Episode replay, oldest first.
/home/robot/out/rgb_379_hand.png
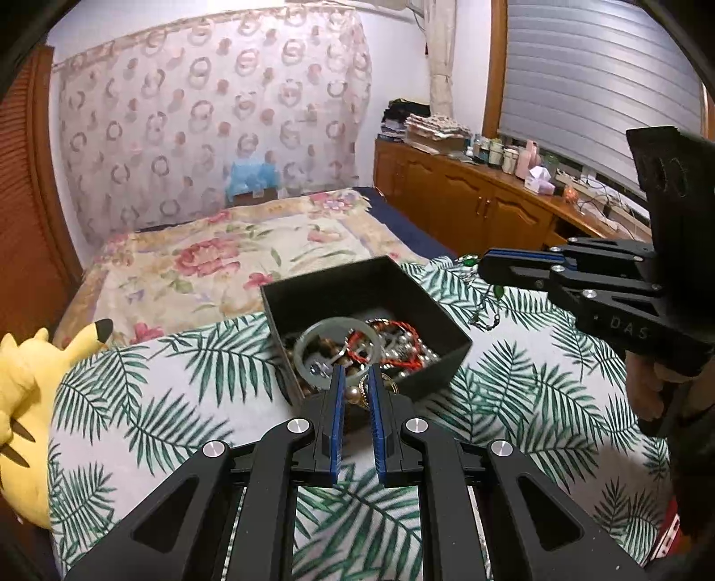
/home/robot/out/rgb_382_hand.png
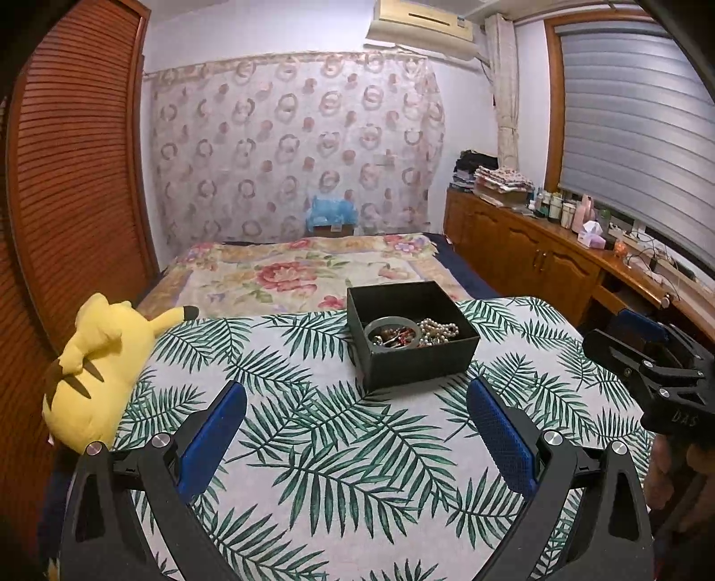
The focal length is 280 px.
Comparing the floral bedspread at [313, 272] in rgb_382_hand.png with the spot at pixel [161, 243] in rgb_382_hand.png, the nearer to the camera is the floral bedspread at [313, 272] in rgb_382_hand.png.
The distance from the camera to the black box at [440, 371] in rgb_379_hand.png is 19.2 centimetres.
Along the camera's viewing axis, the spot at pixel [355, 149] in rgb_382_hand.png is 185.6 centimetres out.
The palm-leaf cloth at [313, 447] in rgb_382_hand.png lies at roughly 23.1 centimetres from the camera.
